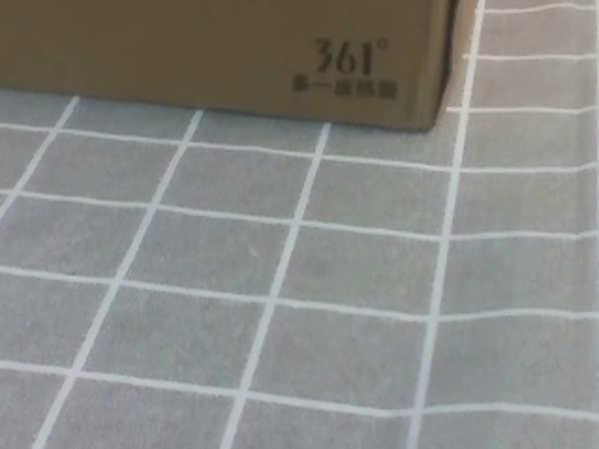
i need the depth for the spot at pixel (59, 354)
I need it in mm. 320 mm.
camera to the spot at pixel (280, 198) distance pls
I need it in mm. 378 mm.
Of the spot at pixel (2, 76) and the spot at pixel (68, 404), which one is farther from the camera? The spot at pixel (2, 76).
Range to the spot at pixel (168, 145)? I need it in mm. 404 mm.
